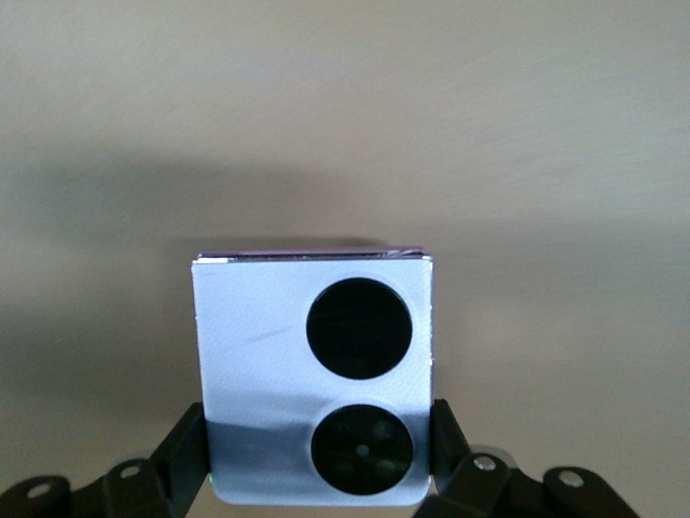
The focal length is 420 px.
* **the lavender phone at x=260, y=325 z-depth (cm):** 12.6
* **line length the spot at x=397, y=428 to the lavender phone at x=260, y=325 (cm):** 5.2
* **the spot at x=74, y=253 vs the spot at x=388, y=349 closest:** spot at x=388, y=349
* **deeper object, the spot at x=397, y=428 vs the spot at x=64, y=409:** spot at x=64, y=409
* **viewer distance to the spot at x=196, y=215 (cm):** 16.1
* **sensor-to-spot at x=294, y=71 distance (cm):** 14.9
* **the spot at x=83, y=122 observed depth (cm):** 15.6
